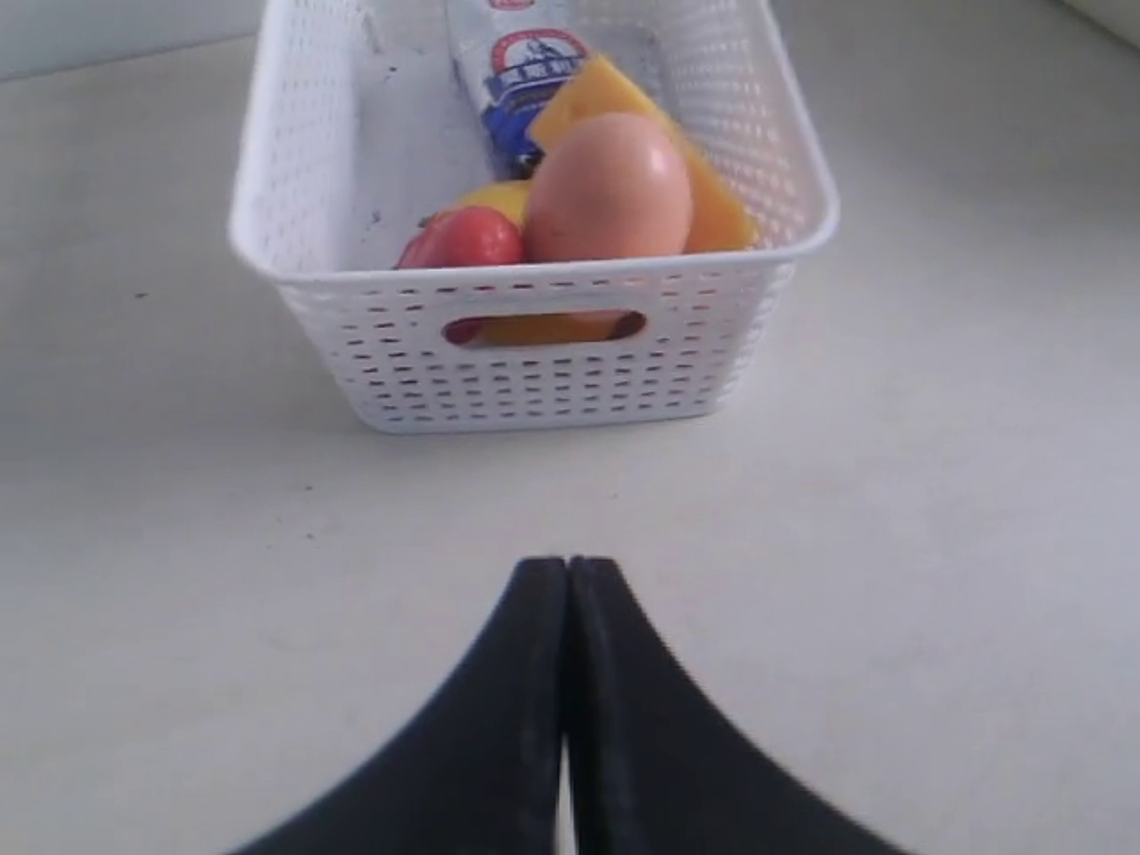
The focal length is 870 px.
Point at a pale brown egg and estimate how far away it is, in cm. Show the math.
Pixel: (611, 195)
Opposite edges: (532, 190), (689, 181)
Size in pixels = √((689 - 532)² + (190 - 181)²) = 157 px
Real size ≈ 3.9 cm
Distance = focal length × real size / size in pixels = 870 × 3.9 / 157 = 21.6 cm
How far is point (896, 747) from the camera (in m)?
0.233
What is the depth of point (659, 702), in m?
0.081
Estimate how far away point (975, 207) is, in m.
0.340
